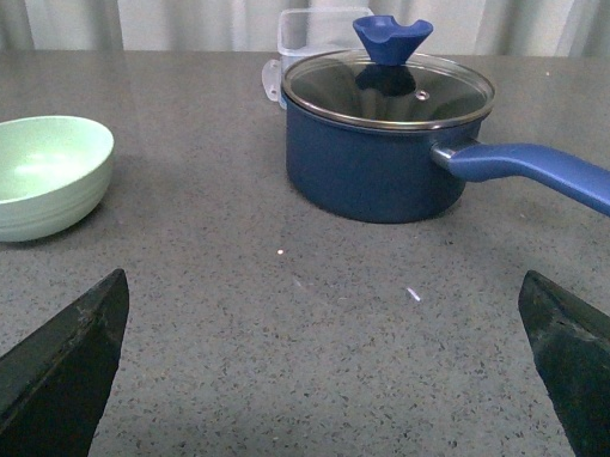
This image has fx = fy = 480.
Toward which side of the frame must the long handle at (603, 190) be moved to get to the green bowl at (16, 181)? Say left or right. left
To get to the long handle, which way along the depth axis does the green bowl at (16, 181) move, closer to the camera or farther from it? closer
